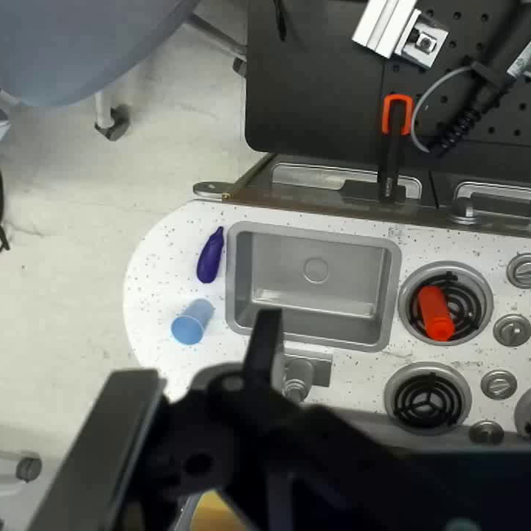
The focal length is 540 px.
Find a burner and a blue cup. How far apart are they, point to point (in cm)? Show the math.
Burner: pixel (426, 389), depth ≈ 81.3 cm
Blue cup: pixel (190, 323), depth ≈ 76.5 cm
Gap across the image ≈ 35.7 cm
Depth gap = 81.3 - 76.5 = 4.8 cm
Total distance = √(gap across the image² + depth gap²) = √(35.7² + 4.8²) = 36.0 cm
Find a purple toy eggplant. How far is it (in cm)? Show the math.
Location: (207, 268)
Opposite edges: (204, 283), (215, 231)
Span in the image = √((215 - 204)² + (283 - 231)²) = 53 px
Actual span ≈ 7.7 cm
Depth = focal length × actual span / span in the image = 540 × 7.7 / 53 = 78.5 cm
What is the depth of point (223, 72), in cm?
122.4
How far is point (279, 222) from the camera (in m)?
0.764
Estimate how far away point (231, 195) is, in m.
0.789
